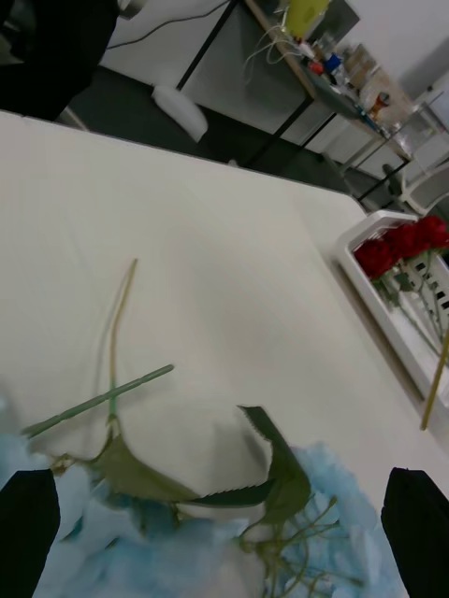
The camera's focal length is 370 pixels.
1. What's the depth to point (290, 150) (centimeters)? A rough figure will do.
315 centimeters
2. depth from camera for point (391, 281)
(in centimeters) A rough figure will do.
78 centimeters
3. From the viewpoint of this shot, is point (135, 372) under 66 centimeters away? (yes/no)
Yes
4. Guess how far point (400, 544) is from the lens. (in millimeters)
94 millimeters
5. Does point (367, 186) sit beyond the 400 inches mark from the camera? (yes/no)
No
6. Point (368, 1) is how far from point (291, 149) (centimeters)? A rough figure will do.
115 centimeters
